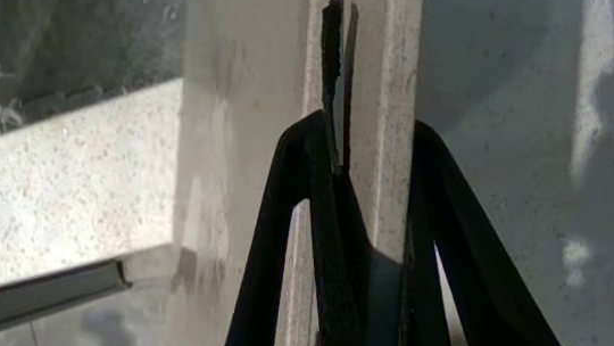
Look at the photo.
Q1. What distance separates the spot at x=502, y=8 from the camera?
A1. roughly 414 mm

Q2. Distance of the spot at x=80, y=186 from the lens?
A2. roughly 463 mm

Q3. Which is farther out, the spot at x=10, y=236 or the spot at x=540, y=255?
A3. the spot at x=10, y=236

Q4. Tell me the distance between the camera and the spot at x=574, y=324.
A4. roughly 399 mm

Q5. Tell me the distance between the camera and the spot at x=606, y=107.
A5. roughly 400 mm

